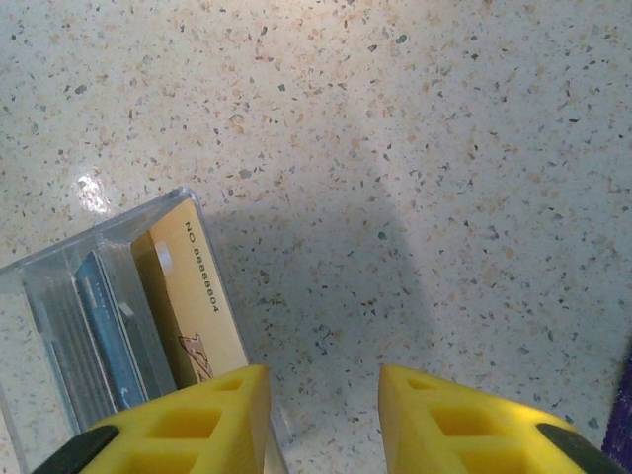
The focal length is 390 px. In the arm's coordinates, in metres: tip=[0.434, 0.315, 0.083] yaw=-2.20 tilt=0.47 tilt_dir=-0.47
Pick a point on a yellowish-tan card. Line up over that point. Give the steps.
Yellowish-tan card: pixel (193, 297)
Where the gripper would land: (335, 325)
Offset right in the image ≈ -0.039 m
Offset up in the image ≈ 0.019 m
Image right, in the arm's axes = (cos(yaw), sin(yaw)) = (cos(-2.20), sin(-2.20)) = (-0.589, -0.808)
Image up, in the arm's axes = (-sin(yaw), cos(yaw)) = (0.808, -0.589)
Move = offset right × image right + offset up × image up = -0.039 × (-0.589, -0.808) + 0.019 × (0.808, -0.589) = (0.038, 0.020) m
New position = tip + move = (0.434, 0.315) + (0.038, 0.020) = (0.472, 0.335) m
Distance to move = √(0.038² + 0.020²) = 0.043 m
Lined up to begin with (within 0.02 m)? 0.043 ≥ 0.02, so no
